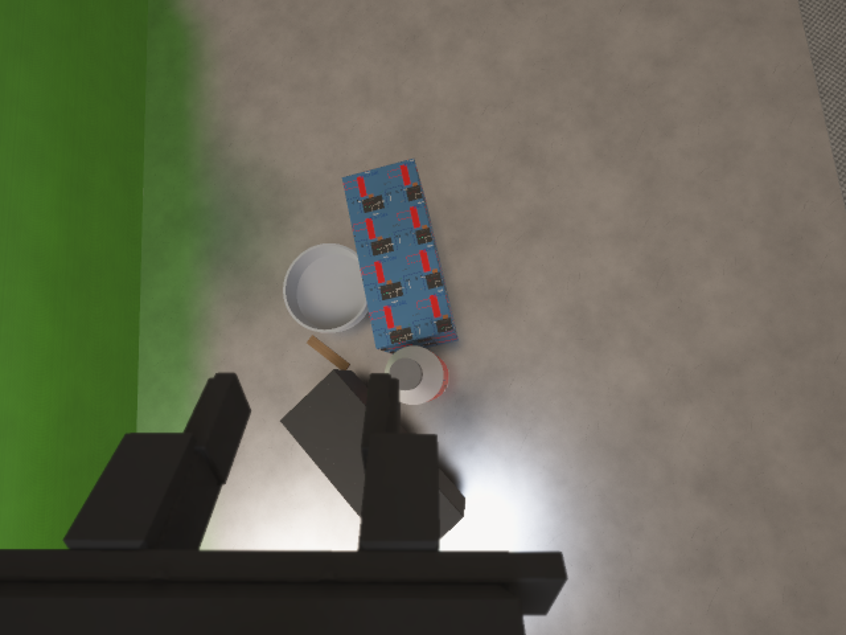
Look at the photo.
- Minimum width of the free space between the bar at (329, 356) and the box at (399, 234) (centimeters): 6.1
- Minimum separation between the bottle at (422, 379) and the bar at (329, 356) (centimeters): 7.2
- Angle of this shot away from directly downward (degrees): 11
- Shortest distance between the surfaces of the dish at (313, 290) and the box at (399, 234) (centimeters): 0.6
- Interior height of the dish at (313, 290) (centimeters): 2.9
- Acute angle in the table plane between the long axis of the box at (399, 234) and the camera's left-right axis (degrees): 78
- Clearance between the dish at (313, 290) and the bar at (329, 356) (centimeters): 0.9
